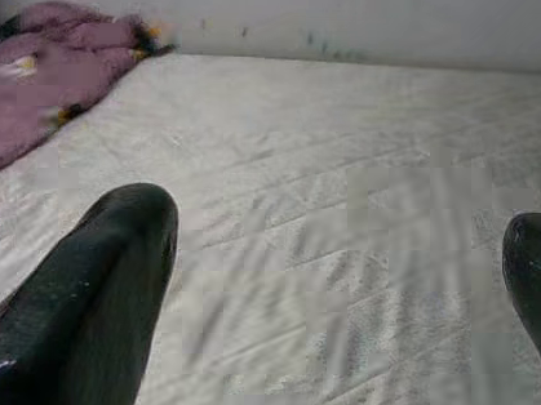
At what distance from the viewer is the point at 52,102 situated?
1.177 meters

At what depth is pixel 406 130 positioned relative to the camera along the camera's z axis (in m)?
1.042

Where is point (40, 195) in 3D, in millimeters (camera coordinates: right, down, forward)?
(-380, -12, 901)

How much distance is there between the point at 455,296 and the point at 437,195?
0.774 ft

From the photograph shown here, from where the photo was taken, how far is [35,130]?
1.078 m

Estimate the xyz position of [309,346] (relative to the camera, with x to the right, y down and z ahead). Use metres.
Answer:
(0.044, 0.160, 0.586)

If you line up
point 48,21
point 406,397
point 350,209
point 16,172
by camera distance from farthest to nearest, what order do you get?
1. point 48,21
2. point 16,172
3. point 350,209
4. point 406,397

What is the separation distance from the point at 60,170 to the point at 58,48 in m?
0.630

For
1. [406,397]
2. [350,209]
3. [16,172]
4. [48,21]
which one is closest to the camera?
[406,397]

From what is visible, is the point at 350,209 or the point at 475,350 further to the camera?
the point at 350,209

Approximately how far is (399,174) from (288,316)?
0.383 m

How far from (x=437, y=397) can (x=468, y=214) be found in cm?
34.7

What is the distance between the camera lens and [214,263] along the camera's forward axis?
0.717m

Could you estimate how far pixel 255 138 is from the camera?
3.415ft

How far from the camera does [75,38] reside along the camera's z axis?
1.497 meters

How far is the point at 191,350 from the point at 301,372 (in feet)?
0.412

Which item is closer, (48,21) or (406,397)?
(406,397)

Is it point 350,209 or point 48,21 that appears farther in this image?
point 48,21

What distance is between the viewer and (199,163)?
96.7cm

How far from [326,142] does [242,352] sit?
530 mm

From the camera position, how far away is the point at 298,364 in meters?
0.566

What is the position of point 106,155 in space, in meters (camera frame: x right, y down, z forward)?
(-0.308, -0.090, 1.014)

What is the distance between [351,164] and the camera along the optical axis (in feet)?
3.068
